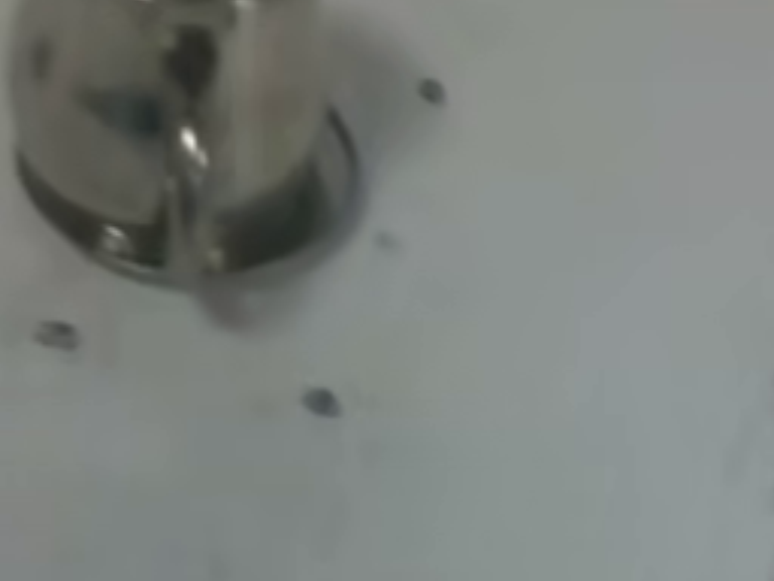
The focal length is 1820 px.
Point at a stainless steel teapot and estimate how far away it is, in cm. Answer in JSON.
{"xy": [182, 137], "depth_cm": 45.5}
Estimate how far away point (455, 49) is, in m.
0.567
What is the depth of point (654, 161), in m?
0.543
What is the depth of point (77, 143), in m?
0.466
